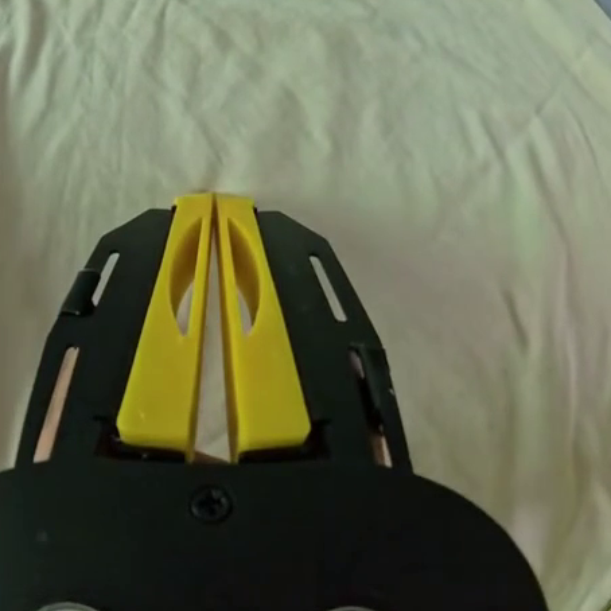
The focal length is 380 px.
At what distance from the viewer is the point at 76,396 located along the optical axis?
0.209ft

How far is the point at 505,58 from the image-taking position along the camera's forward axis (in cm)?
26.1

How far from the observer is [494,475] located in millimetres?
228

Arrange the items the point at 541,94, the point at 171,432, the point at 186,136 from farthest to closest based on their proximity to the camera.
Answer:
1. the point at 541,94
2. the point at 186,136
3. the point at 171,432

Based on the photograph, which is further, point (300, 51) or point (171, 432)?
point (300, 51)

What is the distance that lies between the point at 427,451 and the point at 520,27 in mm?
362

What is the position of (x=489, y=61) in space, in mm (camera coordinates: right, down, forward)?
(165, -186, 257)

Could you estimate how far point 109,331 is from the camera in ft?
0.24

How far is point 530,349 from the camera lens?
9.36 inches

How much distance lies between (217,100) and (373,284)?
0.504 ft

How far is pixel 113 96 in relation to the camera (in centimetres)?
20.4

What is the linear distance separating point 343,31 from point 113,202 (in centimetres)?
21.1

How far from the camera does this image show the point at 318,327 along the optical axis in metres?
0.09

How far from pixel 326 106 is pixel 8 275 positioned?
23.5cm

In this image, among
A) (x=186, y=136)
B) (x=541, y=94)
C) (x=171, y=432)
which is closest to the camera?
(x=171, y=432)

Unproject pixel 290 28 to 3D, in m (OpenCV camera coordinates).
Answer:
(-0.002, -0.199, 0.229)

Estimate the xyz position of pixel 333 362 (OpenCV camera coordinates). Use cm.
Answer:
(0.6, 1.2, 8.2)

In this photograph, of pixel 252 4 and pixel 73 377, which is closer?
pixel 73 377

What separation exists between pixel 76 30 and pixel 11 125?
0.311ft

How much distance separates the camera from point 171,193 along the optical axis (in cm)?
20.7

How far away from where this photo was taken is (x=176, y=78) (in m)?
0.21

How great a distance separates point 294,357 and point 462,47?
1.003 feet
